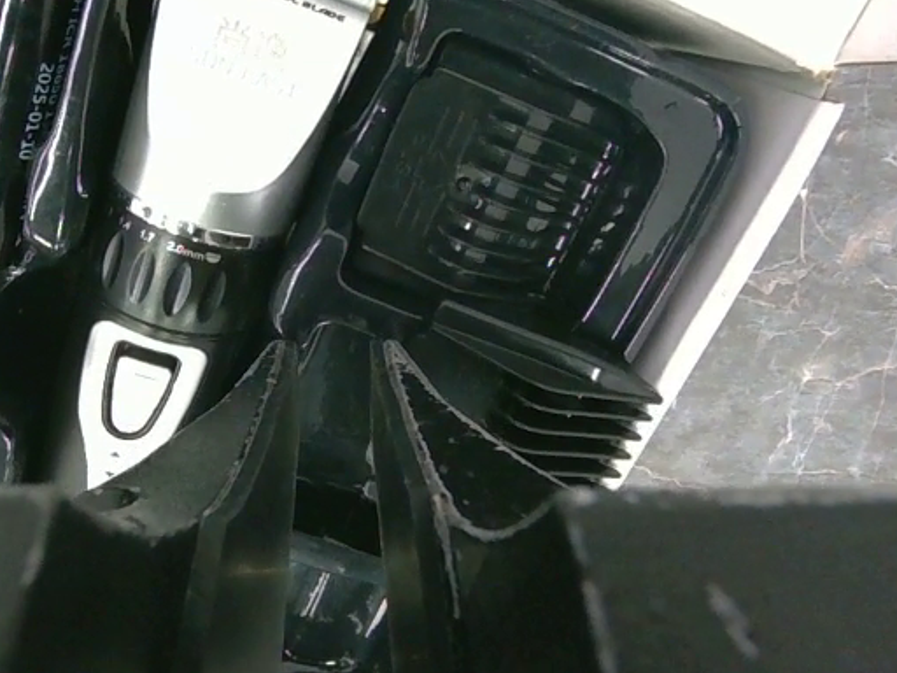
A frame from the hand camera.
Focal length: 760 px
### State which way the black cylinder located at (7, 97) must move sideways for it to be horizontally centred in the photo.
Right.

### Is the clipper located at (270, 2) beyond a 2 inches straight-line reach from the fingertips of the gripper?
Yep.

